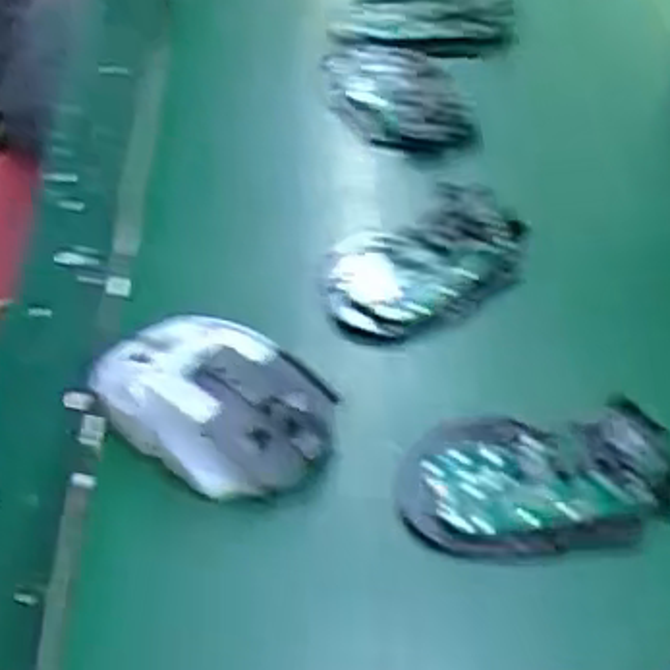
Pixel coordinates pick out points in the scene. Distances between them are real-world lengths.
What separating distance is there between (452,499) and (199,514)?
10.7 cm

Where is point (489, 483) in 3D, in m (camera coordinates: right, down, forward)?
(0.064, 0.062, 0.480)

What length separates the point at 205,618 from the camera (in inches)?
19.35

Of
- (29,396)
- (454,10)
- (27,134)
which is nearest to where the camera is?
(29,396)

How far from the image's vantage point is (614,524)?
0.468 meters

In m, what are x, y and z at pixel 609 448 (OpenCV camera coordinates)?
(0.115, 0.048, 0.479)

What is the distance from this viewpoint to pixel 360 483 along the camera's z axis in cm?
48.4

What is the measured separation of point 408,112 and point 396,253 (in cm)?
13.7

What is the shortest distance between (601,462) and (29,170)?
80.8cm

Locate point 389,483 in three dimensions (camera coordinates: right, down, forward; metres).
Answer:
(0.022, 0.062, 0.481)

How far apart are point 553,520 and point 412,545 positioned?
0.059 meters

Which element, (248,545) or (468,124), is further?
(468,124)

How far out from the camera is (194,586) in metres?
0.491

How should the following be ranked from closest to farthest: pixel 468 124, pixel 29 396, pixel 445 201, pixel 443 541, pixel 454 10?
pixel 443 541
pixel 29 396
pixel 445 201
pixel 468 124
pixel 454 10

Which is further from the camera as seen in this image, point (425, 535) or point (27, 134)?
point (27, 134)

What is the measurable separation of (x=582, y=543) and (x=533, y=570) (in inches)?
0.91

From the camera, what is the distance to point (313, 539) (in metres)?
0.482

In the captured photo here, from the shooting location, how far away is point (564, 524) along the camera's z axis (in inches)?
18.52

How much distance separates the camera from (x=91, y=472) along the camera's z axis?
50.7cm

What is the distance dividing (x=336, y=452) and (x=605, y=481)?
0.373 ft

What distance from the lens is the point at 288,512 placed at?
0.485 m

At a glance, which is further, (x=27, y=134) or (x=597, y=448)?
(x=27, y=134)

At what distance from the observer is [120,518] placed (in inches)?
19.58
